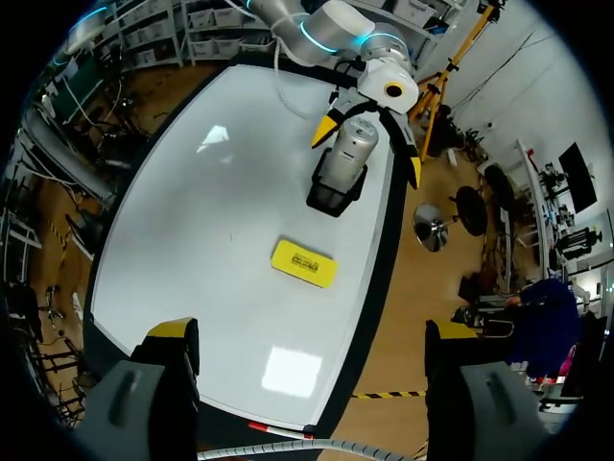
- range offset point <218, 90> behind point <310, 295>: 3.3 in
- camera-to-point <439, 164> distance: 63.2 in
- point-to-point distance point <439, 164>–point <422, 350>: 65.1 in
